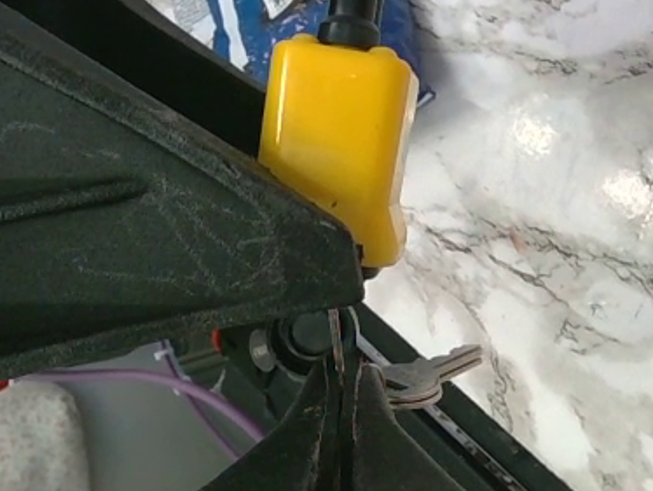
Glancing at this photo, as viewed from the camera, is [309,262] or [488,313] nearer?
[309,262]

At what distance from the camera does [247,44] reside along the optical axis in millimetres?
361

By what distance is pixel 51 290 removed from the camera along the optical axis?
11.0cm

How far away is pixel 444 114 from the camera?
0.34 metres

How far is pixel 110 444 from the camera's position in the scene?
0.73 meters

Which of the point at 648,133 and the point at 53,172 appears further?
the point at 648,133

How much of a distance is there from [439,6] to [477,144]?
0.07 m

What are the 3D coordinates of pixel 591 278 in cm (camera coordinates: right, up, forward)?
(11.7, -1.5, 29.6)

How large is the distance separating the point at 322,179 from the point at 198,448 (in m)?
0.52

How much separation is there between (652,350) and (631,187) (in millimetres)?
70

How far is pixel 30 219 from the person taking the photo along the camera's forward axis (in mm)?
107

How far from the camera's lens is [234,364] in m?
0.52

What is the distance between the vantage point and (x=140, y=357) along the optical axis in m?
0.64

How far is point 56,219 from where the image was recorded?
10.7 cm

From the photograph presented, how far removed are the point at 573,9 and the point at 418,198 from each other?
121 millimetres

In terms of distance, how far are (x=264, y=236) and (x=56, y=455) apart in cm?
71.7

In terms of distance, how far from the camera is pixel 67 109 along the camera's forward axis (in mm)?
103

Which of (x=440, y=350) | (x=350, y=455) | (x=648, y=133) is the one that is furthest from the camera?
(x=440, y=350)

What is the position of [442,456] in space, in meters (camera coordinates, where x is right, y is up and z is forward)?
(0.067, -0.121, 0.384)

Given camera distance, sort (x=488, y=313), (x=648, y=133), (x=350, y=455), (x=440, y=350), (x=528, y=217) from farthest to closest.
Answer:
1. (x=440, y=350)
2. (x=488, y=313)
3. (x=528, y=217)
4. (x=648, y=133)
5. (x=350, y=455)

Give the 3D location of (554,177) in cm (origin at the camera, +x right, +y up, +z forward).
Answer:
(10.2, 3.0, 30.3)
